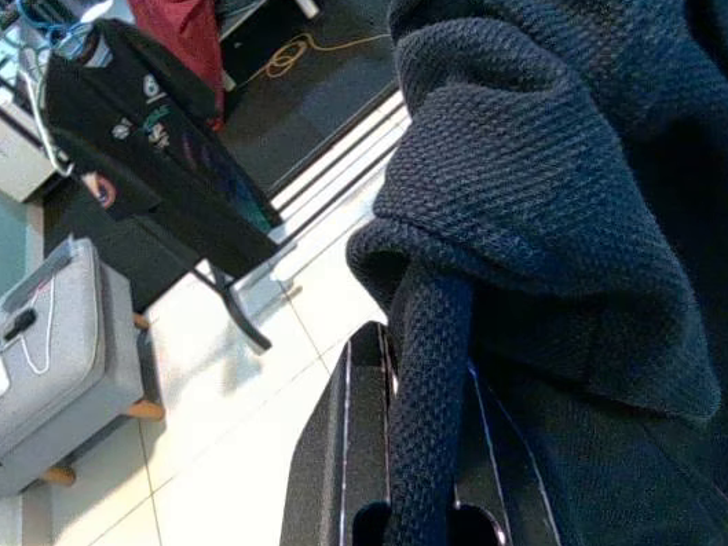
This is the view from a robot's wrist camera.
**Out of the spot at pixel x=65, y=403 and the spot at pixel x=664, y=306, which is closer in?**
The spot at pixel x=664, y=306.

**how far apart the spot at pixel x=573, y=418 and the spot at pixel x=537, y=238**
Around 4.1 centimetres.

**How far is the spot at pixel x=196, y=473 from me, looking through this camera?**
Around 112.9 centimetres.

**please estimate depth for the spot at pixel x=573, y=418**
Around 9.3 centimetres.

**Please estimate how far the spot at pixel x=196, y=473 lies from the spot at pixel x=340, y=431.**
Around 117.8 centimetres.

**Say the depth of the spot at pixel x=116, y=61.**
Around 101.9 centimetres.

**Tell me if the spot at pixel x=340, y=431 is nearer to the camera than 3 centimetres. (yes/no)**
No.

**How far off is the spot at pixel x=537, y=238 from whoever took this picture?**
Around 6.7 centimetres.

